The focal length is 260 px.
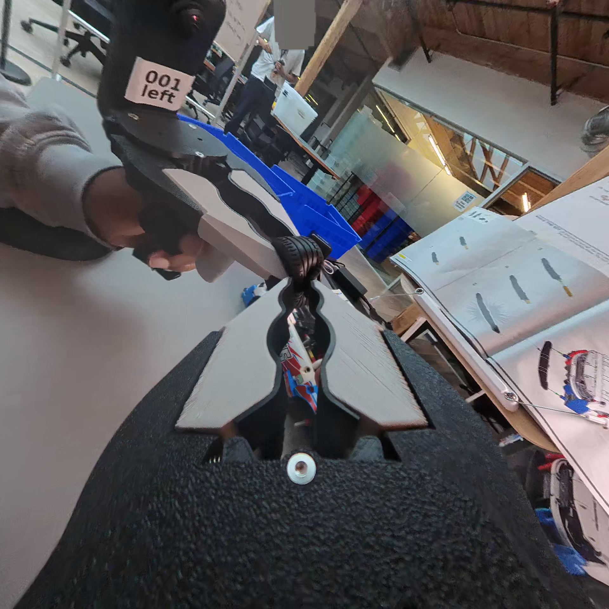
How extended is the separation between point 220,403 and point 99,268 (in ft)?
0.912

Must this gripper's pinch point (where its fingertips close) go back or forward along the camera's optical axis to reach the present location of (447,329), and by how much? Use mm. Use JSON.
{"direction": "forward", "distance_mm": 234}

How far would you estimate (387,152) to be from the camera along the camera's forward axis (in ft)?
16.150

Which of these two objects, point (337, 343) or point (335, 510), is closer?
point (335, 510)

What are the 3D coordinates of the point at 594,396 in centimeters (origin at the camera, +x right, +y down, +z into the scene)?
(34.1, 10.8, 30.0)

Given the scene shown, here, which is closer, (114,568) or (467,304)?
(114,568)

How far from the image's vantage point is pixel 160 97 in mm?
175

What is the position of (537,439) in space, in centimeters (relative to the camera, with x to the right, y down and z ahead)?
(28.1, 16.3, 30.8)

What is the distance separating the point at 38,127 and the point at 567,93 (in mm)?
5158

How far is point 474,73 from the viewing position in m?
3.944

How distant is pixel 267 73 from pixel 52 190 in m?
4.032

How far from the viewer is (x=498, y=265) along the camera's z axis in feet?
1.344

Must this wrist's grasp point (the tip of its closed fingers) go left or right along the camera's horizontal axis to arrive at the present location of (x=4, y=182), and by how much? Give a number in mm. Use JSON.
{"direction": "left", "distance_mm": 211}

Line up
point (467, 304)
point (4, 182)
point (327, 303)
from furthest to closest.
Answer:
1. point (467, 304)
2. point (4, 182)
3. point (327, 303)

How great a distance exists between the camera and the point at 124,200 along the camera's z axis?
185 mm

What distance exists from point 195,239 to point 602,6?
15.490 ft

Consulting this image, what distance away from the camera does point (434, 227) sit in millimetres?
4050

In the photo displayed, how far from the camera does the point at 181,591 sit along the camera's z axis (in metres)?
0.038

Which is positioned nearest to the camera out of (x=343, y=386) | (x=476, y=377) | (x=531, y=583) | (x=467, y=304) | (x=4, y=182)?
(x=531, y=583)

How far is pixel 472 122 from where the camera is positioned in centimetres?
383.4

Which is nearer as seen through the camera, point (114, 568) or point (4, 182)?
point (114, 568)

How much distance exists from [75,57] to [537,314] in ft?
12.648

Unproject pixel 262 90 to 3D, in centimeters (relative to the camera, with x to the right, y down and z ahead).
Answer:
(-48.8, -248.9, 296.8)

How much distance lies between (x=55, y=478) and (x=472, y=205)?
15.410 ft

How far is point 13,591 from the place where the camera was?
0.119m

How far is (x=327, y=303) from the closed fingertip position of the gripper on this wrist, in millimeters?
46

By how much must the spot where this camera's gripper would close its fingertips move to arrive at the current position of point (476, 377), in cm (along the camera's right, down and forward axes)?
(24.8, 12.1, 21.7)
